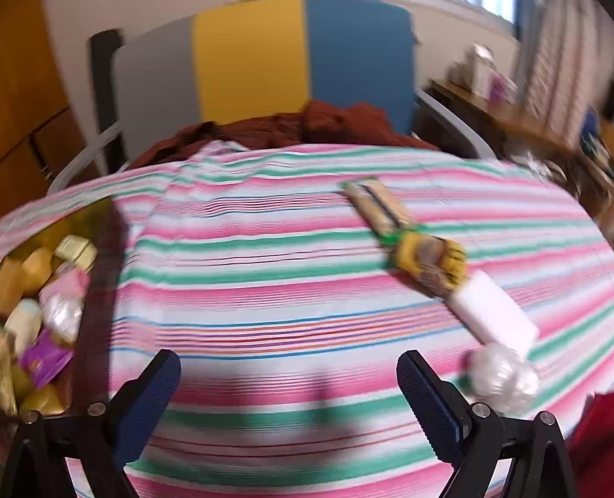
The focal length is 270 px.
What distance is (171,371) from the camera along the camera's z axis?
0.282 ft

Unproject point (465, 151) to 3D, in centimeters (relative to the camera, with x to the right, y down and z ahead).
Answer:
(41.4, -25.7, 58.2)

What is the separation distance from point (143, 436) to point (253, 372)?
138 millimetres

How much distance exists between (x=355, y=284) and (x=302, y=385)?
105mm

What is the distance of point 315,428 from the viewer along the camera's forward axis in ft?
0.531

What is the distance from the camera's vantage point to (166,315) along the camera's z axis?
22.0cm

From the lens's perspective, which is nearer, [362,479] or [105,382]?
[362,479]

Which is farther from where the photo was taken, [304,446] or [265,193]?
[265,193]

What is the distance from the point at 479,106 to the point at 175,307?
108.1 cm

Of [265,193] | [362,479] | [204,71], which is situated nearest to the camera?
[362,479]

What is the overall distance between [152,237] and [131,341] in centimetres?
13.0

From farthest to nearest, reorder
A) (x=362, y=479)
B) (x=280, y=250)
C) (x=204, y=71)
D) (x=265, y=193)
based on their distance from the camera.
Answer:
1. (x=204, y=71)
2. (x=265, y=193)
3. (x=280, y=250)
4. (x=362, y=479)

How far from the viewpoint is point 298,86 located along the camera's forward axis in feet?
2.599

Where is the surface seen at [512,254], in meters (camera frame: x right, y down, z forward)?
(0.263, 0.002, 0.271)

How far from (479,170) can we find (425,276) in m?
0.304

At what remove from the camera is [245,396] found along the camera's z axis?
17.7cm

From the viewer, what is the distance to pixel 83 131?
3.058 feet

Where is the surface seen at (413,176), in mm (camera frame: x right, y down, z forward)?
(160, -108, 371)

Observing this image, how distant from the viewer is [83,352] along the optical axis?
150 mm

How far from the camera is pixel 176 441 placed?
147 mm

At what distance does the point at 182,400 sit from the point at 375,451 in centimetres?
15.2

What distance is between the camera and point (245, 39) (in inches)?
26.97

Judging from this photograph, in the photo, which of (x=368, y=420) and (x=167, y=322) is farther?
(x=167, y=322)
